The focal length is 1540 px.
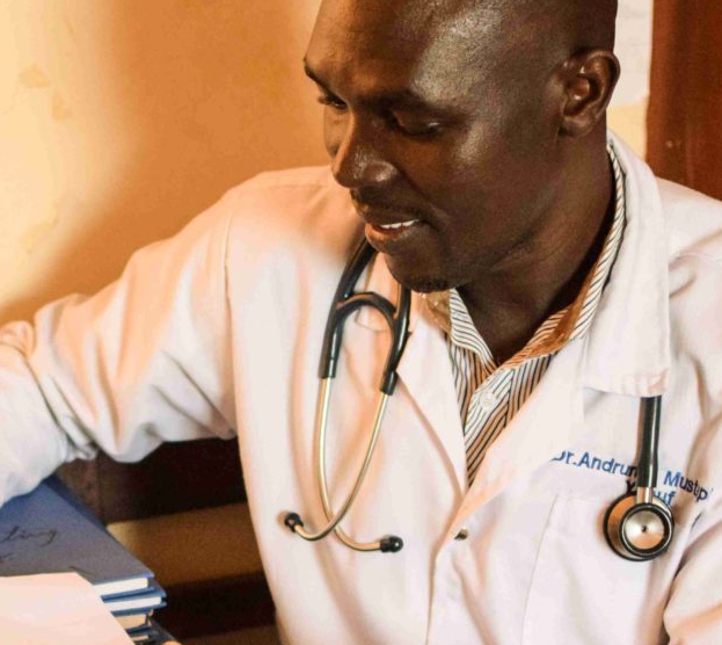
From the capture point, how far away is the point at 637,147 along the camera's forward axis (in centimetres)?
231

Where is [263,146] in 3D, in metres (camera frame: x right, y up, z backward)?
(-0.13, 0.23, -2.05)

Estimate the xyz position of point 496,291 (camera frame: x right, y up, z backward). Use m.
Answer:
(0.14, 0.03, -1.63)

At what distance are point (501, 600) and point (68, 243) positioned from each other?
2.50ft

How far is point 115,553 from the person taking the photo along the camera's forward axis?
1.56 metres

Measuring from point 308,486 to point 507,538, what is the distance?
0.25 metres

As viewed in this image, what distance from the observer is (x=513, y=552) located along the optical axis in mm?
1550

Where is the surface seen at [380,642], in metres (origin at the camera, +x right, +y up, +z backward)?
(0.02, -0.34, -1.64)

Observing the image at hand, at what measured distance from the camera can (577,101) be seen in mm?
1492

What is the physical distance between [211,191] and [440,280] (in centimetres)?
62

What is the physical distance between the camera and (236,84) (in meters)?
2.01

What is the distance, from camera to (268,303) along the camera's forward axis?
1735mm

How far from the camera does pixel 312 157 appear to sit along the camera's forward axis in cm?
210

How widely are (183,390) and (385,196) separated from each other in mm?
493

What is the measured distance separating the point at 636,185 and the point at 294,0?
631mm

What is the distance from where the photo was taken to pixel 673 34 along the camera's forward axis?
2270 millimetres

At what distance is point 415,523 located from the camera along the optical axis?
5.27 feet

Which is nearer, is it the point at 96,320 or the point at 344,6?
the point at 344,6

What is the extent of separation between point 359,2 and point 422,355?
385 mm

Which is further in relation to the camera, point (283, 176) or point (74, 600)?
point (283, 176)

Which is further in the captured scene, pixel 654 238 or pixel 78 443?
pixel 78 443
